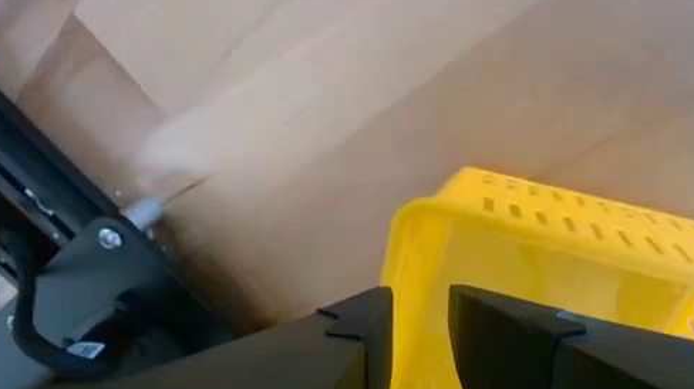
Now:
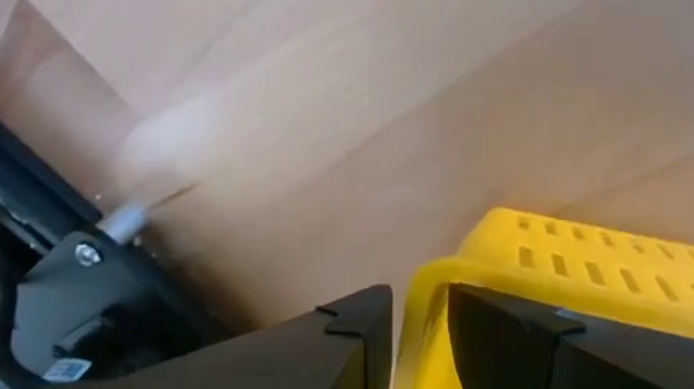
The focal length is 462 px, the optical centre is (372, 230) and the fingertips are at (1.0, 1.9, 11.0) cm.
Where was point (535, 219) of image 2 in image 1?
[497, 177]
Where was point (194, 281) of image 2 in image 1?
[200, 272]
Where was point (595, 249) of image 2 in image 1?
[546, 198]
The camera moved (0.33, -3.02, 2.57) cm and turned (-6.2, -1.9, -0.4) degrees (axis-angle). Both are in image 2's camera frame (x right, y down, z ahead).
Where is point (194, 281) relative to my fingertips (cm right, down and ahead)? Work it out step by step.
Match in image 1: (200, 272)
Lens distortion: small
With the camera's turn undone = (200, 272) rotated by (6.2, 1.9, 0.4) degrees = (218, 221)
Shift in y = 221 - 281 = -60 px
Pixels from centre = 221 - 230 = -9 px
Depth = (focal length · move down - pixels from centre · move ahead) / shift = (462 · (-3.02) - (-9) · 2.57) / (-60) = (-1395.24 - (-23.13)) / (-60) = -1372.11 / (-60) = 22.9 cm
Right of the camera = (x - centre x) · depth / focal length = (194 - 372) · 22.9 / 462 = -8.8 cm
Down from the camera = (y - centre y) · depth / focal length = (281 - 230) · 22.9 / 462 = 2.5 cm
From the fingertips = (right, down, depth) - fingertips = (-8.8, 2.5, 22.9) - (1.0, 1.9, 11.0) = (-9.8, 0.6, 11.9) cm
Between the fingers? no
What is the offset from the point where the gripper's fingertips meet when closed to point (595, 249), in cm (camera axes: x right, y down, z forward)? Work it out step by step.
Match in image 1: (546, 198)
Lens distortion: small
With the camera's turn undone = (546, 198) rotated by (6.2, 1.9, 0.4) degrees = (567, 148)
Shift in y = 148 - 249 = -101 px
Pixels from centre = 148 - 230 = -82 px
Depth = (focal length · move down - pixels from centre · move ahead) / shift = (462 · (-3.02) - (-82) · 2.57) / (-101) = (-1395.24 - (-210.74)) / (-101) = -1184.5 / (-101) = 11.7 cm
Right of the camera = (x - centre x) · depth / focal length = (595 - 372) · 11.7 / 462 = 5.6 cm
Down from the camera = (y - centre y) · depth / focal length = (249 - 230) · 11.7 / 462 = 0.5 cm
From the fingertips = (right, down, depth) - fingertips = (5.6, 0.5, 11.7) - (1.0, 1.9, 11.0) = (4.6, -1.4, 0.7) cm
Between the fingers? maybe
